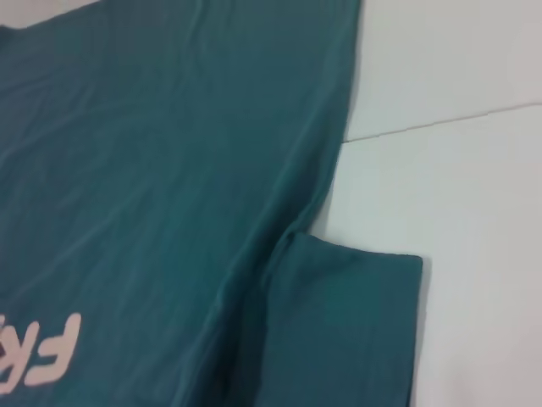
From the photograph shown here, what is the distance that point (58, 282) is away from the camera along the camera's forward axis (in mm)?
382

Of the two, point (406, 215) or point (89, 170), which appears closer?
point (406, 215)

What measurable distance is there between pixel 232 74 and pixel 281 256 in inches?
8.74

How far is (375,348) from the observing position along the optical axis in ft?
0.852

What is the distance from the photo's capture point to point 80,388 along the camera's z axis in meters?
0.313

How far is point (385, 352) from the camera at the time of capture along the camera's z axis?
0.256 meters

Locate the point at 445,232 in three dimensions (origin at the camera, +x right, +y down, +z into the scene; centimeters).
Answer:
(9.4, 1.5, 28.7)

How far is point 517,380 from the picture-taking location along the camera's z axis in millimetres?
227

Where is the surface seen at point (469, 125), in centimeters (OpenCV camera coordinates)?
(12.4, -5.1, 33.0)

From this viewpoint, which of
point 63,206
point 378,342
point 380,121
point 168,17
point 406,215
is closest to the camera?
point 378,342

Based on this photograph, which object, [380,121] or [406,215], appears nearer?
[406,215]

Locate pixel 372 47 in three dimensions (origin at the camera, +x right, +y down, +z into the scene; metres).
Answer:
(0.078, -0.128, 0.420)

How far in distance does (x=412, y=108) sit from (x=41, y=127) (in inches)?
15.23

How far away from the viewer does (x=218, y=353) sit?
0.289 meters

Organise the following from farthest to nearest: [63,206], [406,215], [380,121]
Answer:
[63,206] → [380,121] → [406,215]

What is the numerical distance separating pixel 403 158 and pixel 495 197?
2.55 inches

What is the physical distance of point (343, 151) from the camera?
1.172 ft

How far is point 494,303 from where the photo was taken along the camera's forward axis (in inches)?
9.94

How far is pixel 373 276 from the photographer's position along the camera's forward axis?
0.932 feet

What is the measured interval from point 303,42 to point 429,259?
0.848 feet

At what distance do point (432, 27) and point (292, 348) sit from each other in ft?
0.917

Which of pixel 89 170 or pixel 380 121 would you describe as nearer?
pixel 380 121

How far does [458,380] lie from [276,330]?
9.8cm
